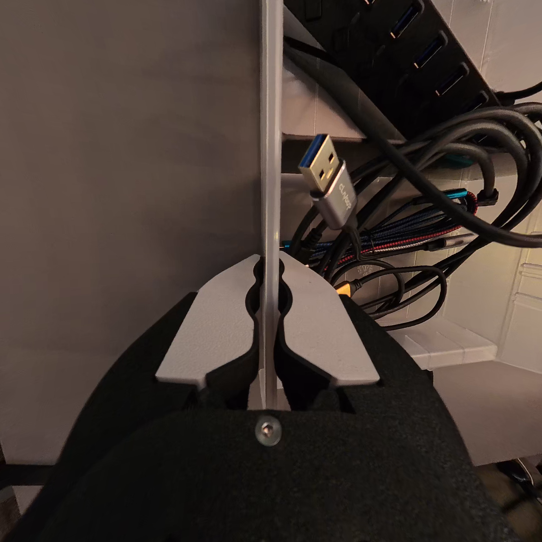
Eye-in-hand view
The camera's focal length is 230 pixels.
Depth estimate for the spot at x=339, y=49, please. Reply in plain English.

The distance between the lens and the spot at x=339, y=49 is 14.0 centimetres.

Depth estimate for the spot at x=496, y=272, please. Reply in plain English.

The distance between the lens and the spot at x=496, y=272 is 18.9 centimetres.

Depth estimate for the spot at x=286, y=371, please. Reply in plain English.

The distance between the lens and the spot at x=286, y=371 is 7.2 centimetres.

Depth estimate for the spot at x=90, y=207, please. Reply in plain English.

The distance between the lens and the spot at x=90, y=207 is 15.7 centimetres.

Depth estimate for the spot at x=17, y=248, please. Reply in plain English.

The distance between the lens and the spot at x=17, y=248 is 15.4 centimetres.

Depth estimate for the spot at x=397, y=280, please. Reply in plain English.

The distance between the lens and the spot at x=397, y=280 is 20.7 centimetres.

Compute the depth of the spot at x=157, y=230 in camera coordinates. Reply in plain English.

The range from the camera to the spot at x=157, y=230 is 16.8 centimetres.

